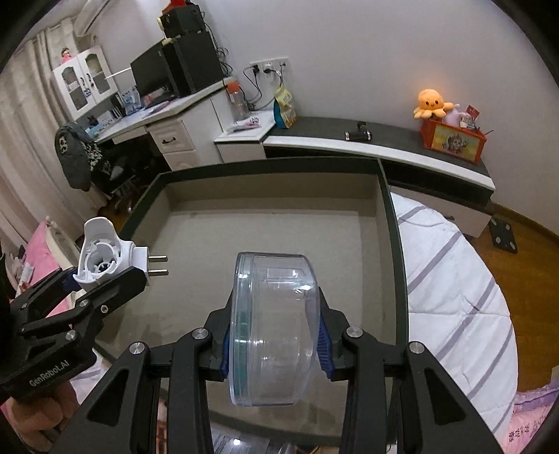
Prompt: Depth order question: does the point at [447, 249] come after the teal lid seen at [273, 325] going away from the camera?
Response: Yes.

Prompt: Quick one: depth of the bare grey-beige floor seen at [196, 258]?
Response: 22.6 cm.

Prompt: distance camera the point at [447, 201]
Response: 75.3 cm.

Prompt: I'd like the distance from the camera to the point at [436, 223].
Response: 19.3 cm.

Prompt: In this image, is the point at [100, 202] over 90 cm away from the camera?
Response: Yes.

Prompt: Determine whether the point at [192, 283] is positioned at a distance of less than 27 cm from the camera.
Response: Yes.

